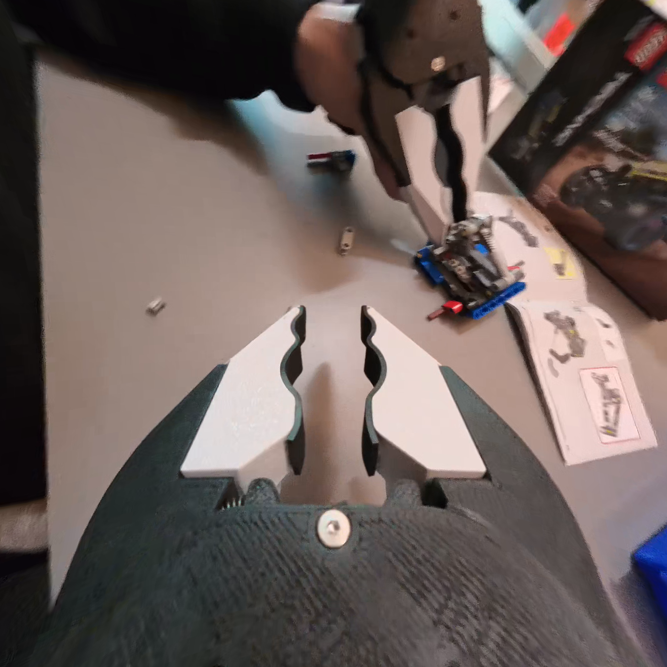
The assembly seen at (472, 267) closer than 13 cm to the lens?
No.

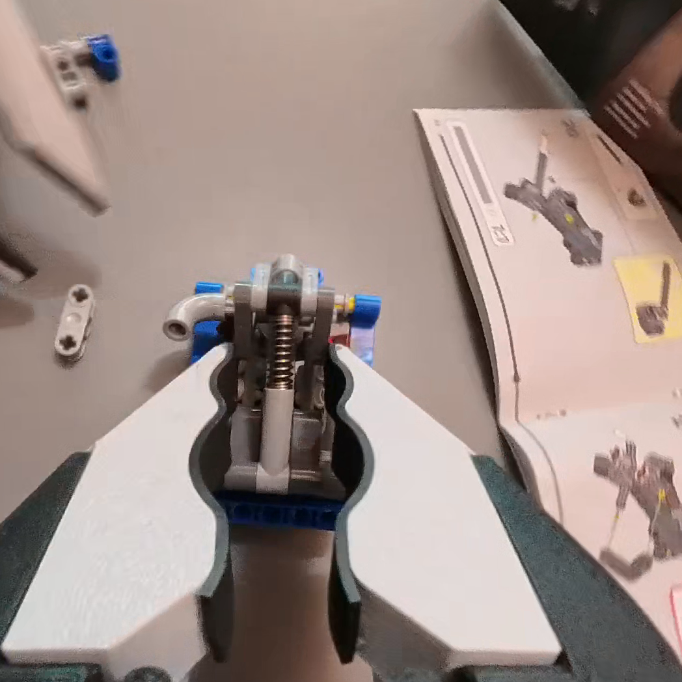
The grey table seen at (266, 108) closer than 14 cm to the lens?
No.

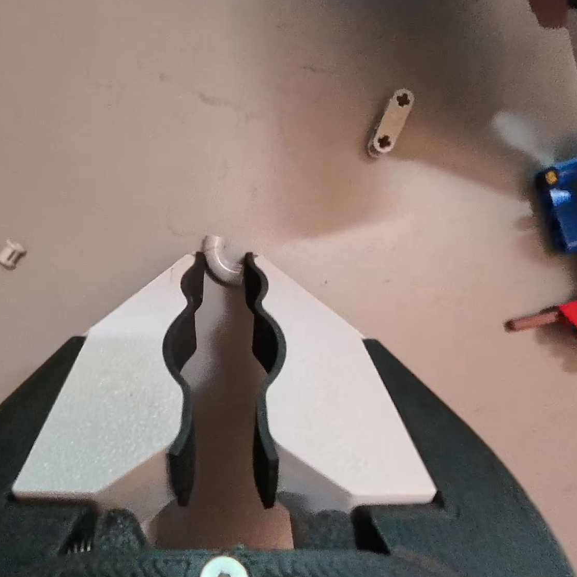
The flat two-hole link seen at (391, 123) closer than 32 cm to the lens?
Yes.

